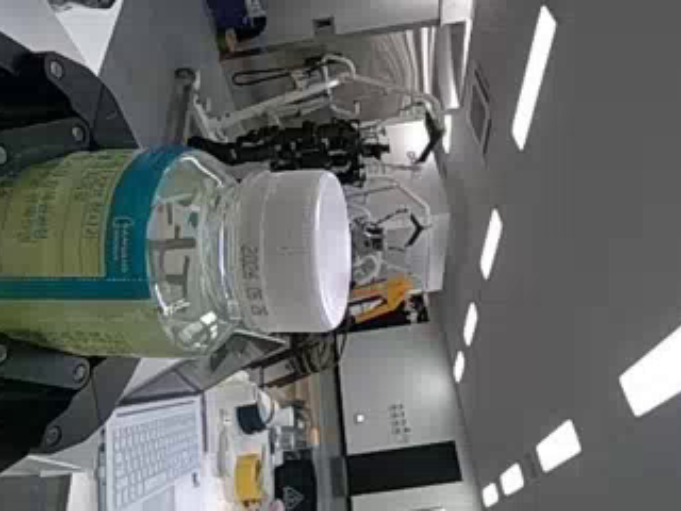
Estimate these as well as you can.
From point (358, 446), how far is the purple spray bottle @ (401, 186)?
I can't see the purple spray bottle here.
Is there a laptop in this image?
Yep.
